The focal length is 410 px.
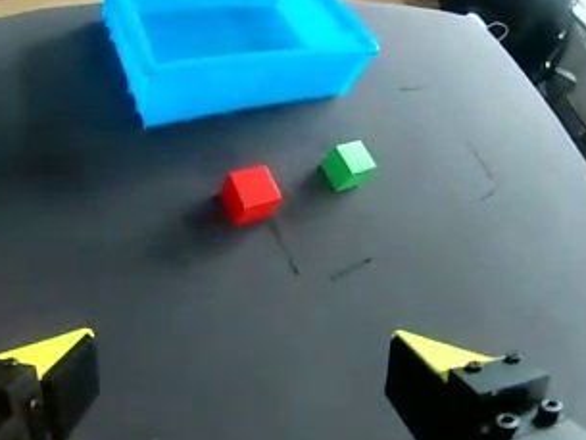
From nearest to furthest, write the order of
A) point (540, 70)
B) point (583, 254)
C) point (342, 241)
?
point (342, 241) < point (583, 254) < point (540, 70)

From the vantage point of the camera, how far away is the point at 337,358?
27.5cm

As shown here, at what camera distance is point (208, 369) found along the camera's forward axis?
9.39 inches

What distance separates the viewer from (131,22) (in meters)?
0.256

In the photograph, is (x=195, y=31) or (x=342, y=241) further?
(x=195, y=31)

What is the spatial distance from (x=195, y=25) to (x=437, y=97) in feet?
1.033

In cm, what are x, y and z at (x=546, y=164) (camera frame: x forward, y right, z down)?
(54.6, 40.5, -7.8)

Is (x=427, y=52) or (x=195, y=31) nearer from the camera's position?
(x=195, y=31)

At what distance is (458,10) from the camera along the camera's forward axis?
61.31 inches

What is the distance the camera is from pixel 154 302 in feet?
0.803

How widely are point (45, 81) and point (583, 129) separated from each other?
1633 mm

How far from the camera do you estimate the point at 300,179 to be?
1.099 ft

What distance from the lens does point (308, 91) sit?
370 millimetres

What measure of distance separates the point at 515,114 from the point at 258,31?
1.453 ft

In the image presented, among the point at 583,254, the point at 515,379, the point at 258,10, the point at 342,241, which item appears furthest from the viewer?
the point at 583,254

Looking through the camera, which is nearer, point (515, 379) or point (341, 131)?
point (515, 379)

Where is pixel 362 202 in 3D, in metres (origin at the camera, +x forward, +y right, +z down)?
(0.350, 0.061, -0.015)

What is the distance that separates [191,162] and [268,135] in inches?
3.01

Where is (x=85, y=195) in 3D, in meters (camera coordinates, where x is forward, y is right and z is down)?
(0.257, -0.145, -0.016)

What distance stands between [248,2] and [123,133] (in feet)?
0.784

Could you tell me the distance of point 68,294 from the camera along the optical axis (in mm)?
223

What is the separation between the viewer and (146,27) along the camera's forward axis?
34.5 centimetres

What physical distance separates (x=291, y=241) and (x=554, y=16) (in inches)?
70.63
